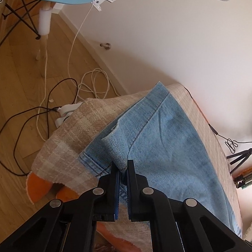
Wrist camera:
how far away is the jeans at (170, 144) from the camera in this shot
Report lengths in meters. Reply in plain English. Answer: Roughly 0.201 metres.
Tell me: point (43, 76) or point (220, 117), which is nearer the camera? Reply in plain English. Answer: Point (43, 76), it seems.
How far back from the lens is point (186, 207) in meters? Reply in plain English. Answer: 0.058 metres from the camera.
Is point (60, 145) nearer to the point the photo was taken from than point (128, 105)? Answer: Yes
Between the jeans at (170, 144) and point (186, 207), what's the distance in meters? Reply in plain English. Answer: It's about 0.148 metres.
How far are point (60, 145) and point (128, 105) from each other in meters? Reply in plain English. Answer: Roughly 0.106 metres.
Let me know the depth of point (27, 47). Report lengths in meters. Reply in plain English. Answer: Looks like 0.505 metres.
